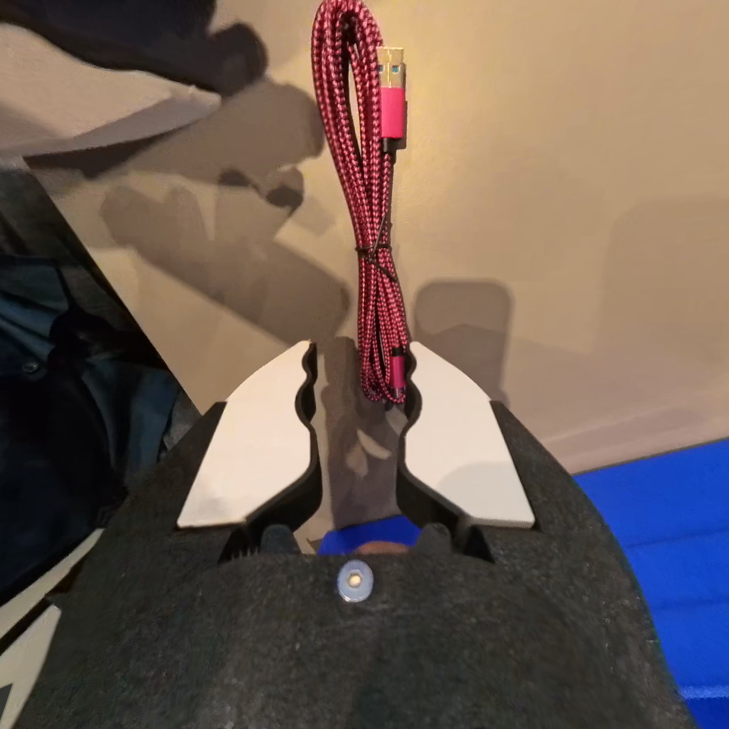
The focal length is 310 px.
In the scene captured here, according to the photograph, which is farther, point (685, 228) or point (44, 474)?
point (44, 474)

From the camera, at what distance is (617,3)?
0.108 m

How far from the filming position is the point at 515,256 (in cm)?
14.6

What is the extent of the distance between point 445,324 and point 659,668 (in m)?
0.136

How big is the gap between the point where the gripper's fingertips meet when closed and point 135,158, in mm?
147

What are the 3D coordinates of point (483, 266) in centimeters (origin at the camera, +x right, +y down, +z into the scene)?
(5.8, -4.8, 14.9)

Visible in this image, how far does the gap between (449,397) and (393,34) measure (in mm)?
143

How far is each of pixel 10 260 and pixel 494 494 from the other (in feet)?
1.576

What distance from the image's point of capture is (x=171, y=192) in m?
0.158

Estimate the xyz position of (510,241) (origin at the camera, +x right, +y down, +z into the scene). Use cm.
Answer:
(6.8, -5.8, 14.3)

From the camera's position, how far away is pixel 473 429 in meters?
0.083

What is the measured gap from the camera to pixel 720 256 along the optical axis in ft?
0.437

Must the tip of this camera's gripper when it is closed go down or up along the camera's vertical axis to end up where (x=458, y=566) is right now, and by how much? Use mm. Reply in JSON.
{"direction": "down", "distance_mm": 42}

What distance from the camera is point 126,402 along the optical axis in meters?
0.380

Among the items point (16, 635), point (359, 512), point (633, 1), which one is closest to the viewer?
point (633, 1)

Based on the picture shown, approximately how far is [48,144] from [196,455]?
0.264ft

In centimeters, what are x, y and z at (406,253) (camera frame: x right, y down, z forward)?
(2.1, -5.6, 15.3)

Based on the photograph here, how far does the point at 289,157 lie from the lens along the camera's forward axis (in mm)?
144

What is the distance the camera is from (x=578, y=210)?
0.134m

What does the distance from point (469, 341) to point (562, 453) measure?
93 mm

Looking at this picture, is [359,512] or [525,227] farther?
[359,512]

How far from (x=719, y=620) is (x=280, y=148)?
251 mm

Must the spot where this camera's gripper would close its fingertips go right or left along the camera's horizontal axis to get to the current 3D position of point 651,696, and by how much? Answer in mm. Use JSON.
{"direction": "right", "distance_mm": 41}

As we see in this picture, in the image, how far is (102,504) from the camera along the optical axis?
15.37 inches

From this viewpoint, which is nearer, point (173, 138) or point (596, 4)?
point (596, 4)

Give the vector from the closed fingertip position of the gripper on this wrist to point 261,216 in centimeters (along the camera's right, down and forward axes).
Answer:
(-5.0, -6.7, 1.2)

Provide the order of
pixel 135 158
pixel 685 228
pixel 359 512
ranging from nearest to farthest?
1. pixel 685 228
2. pixel 135 158
3. pixel 359 512
